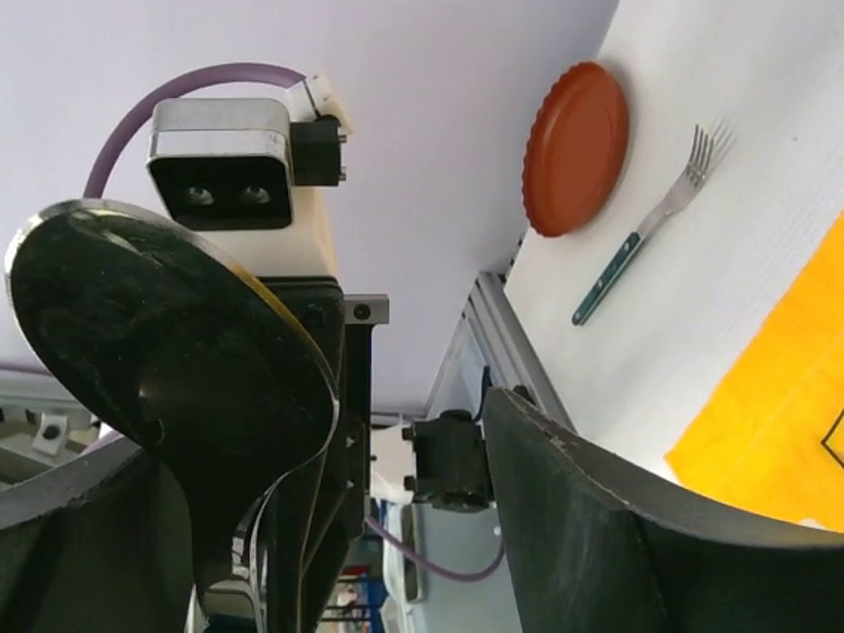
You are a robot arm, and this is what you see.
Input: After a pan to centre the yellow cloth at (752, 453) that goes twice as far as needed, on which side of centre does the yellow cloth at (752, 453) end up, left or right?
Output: left
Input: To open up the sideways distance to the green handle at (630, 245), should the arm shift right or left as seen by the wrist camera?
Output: left
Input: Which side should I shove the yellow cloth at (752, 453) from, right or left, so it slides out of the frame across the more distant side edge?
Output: right
